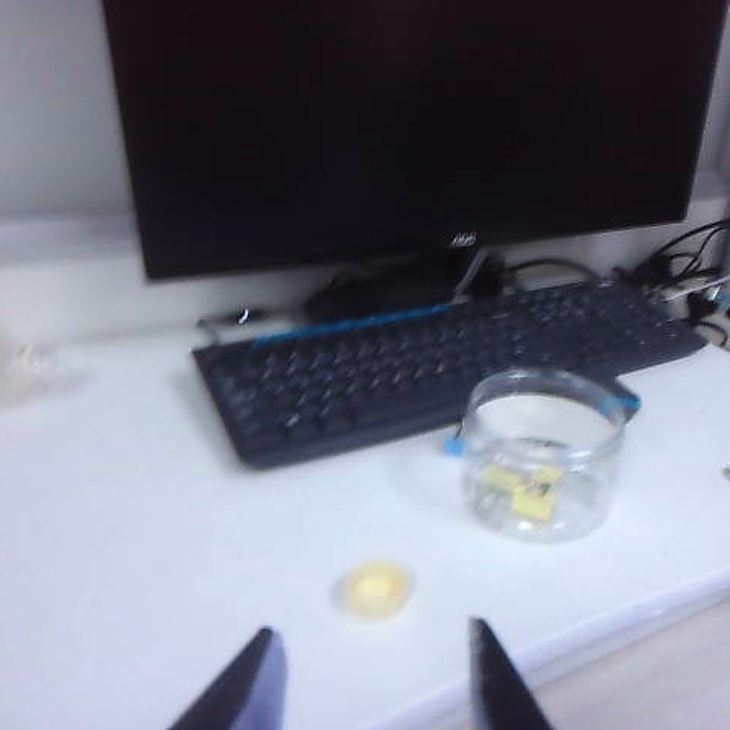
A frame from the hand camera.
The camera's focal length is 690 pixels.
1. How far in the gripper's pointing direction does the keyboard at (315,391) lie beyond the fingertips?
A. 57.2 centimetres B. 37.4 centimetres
B
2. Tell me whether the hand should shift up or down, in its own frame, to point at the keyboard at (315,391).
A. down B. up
A
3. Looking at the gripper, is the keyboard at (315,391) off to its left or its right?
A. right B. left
B
